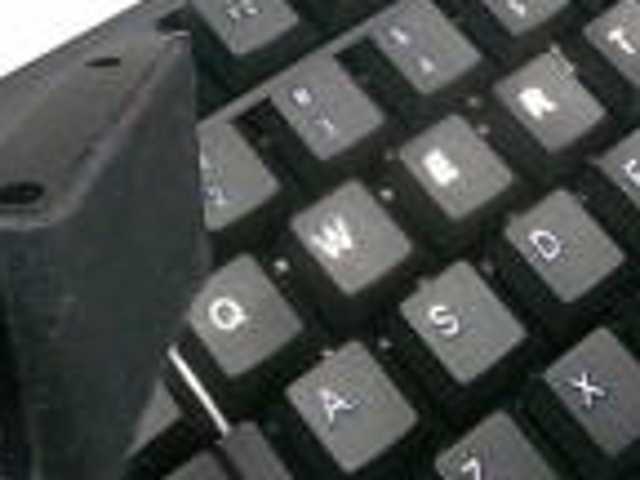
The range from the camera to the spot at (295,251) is 5.4 inches.
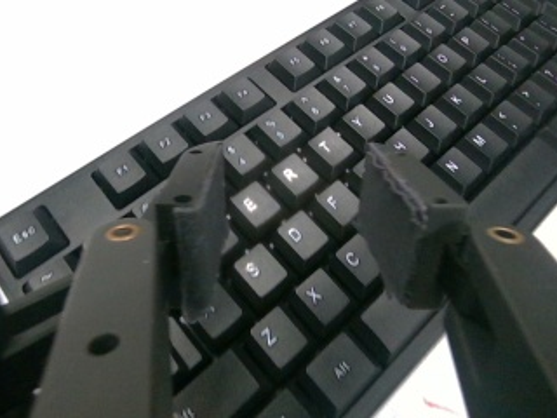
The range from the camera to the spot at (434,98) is 6.5 inches.
